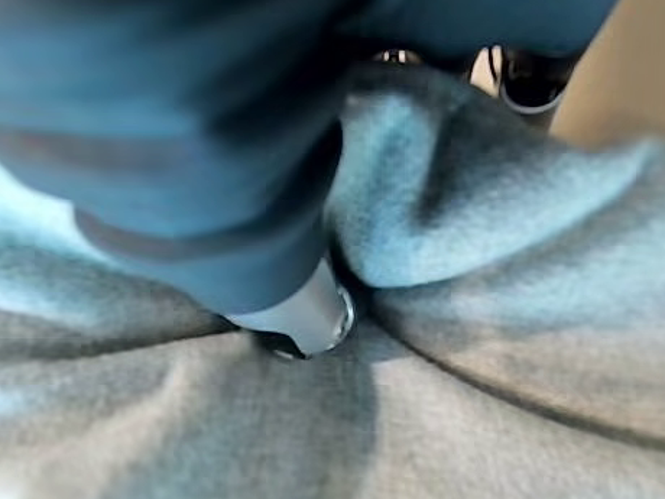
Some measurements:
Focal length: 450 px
pixel [158, 337] camera distance = 9 centimetres
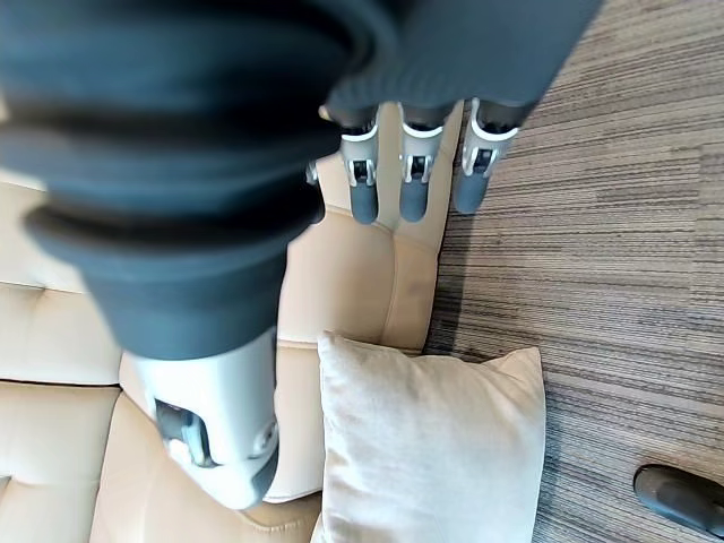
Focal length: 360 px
pixel [420, 226] camera distance = 66 centimetres
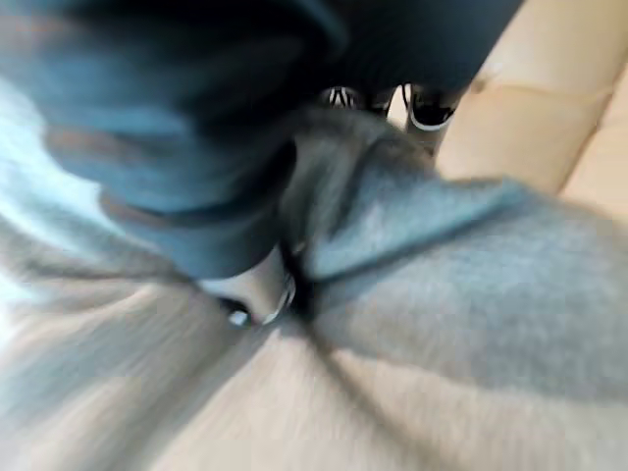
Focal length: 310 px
pixel [289, 70] camera distance = 7 centimetres
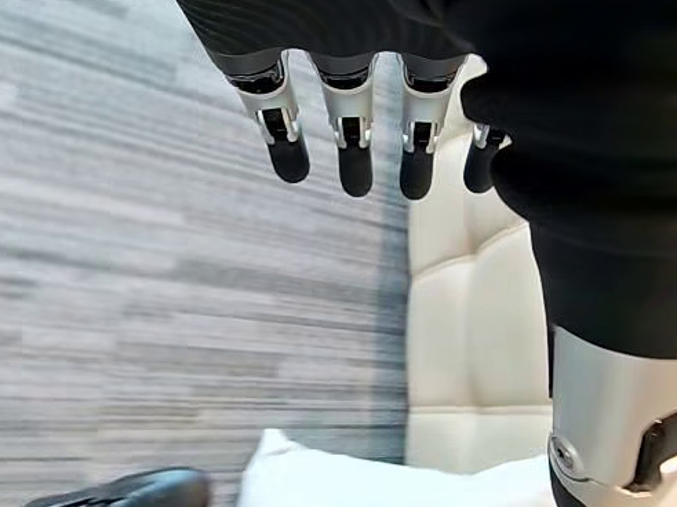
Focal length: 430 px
pixel [181, 291] camera distance = 60 centimetres
